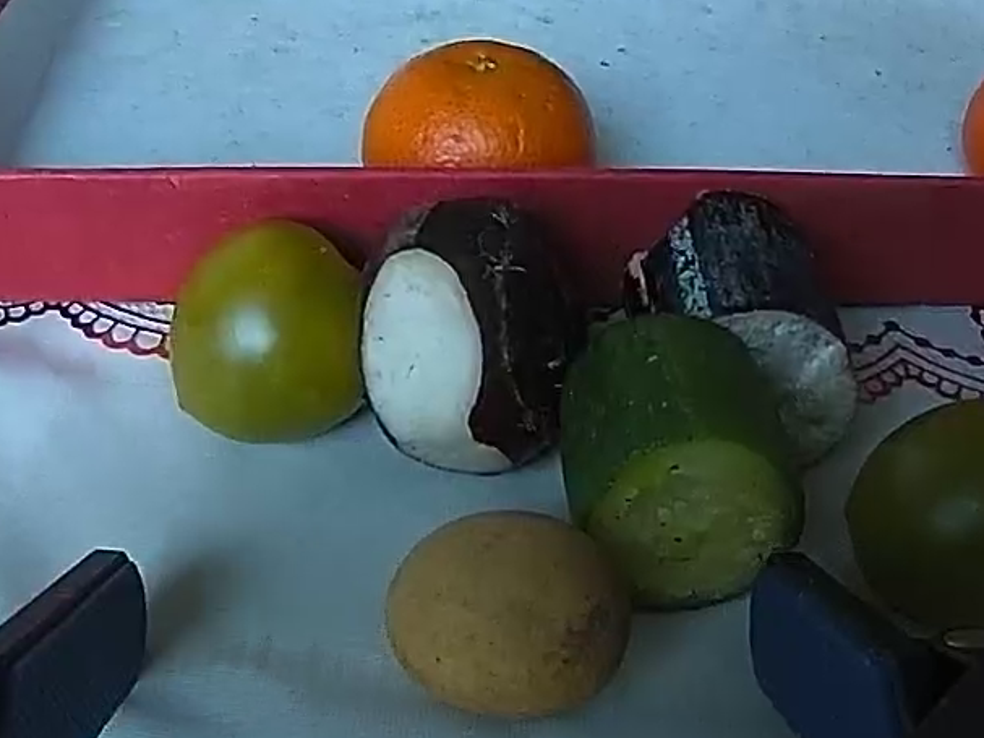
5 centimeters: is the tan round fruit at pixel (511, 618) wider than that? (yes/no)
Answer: No
